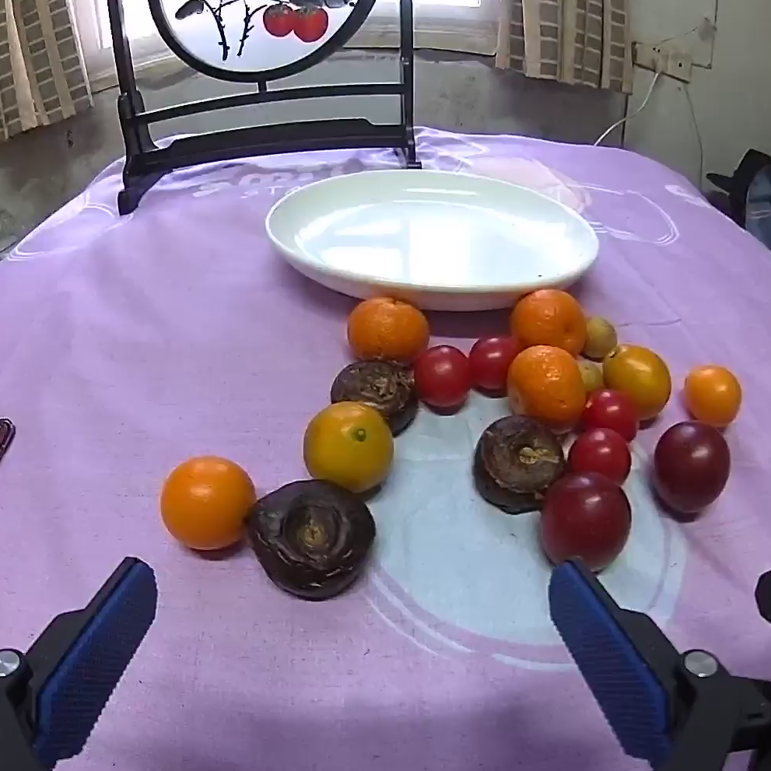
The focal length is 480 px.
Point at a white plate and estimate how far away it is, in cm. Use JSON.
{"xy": [433, 239], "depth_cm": 36.2}
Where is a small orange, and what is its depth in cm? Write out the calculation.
Pixel: (208, 495)
Edge pixels: (189, 547), (222, 458)
Size in pixels = √((222 - 189)² + (547 - 458)²) = 95 px
Actual size ≈ 3.7 cm
Depth = focal length · actual size / size in pixels = 480 · 3.7 / 95 = 18.7 cm
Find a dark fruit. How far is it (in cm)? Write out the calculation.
Pixel: (312, 534)
Edge pixels: (253, 509), (361, 563)
Size in pixels = √((361 - 253)² + (563 - 509)²) = 121 px
Actual size ≈ 4.4 cm
Depth = focal length · actual size / size in pixels = 480 · 4.4 / 121 = 17.5 cm
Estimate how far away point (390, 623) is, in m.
0.16
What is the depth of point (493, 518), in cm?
19.3
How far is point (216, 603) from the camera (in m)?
0.17
